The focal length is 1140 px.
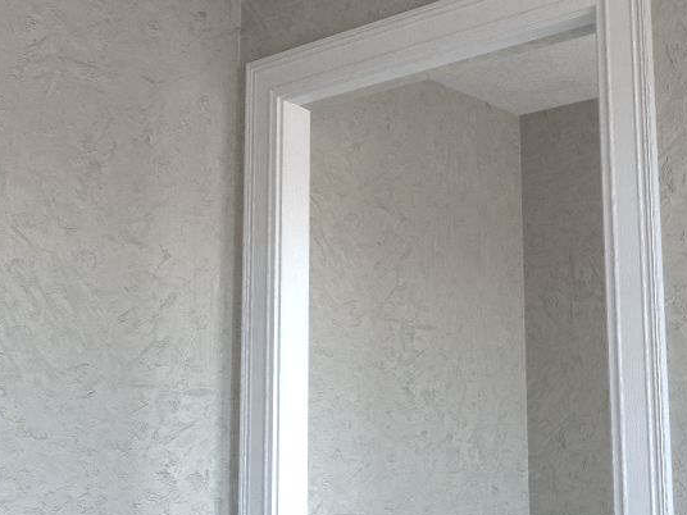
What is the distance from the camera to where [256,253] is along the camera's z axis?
4924 mm

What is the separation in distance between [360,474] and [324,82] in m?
1.94

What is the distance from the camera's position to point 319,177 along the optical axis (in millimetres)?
5532

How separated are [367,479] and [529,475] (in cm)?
145

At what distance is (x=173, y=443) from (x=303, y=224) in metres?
1.10

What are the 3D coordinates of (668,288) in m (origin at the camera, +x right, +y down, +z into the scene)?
(1.05, 0.10, 3.66)

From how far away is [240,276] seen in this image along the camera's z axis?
501 cm

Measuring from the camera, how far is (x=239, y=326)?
498 cm

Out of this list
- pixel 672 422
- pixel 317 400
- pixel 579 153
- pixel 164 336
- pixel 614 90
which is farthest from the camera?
pixel 579 153

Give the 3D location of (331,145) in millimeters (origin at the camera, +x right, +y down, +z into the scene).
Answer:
(-61, -555, 5624)

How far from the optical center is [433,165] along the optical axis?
6.26 meters

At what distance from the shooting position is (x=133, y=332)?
15.0 feet

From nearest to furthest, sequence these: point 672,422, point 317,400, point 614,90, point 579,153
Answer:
point 672,422 → point 614,90 → point 317,400 → point 579,153

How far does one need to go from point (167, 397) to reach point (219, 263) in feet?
2.15

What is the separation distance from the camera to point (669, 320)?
364 cm

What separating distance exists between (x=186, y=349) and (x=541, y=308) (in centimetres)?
266

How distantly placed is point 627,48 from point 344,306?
2.18 metres

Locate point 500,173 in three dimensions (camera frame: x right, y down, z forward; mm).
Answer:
(933, -499, 6758)

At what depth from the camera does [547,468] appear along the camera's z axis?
6527mm

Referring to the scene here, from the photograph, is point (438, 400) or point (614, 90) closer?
point (614, 90)

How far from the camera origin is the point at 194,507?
4.71 meters

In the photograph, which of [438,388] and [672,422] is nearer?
[672,422]
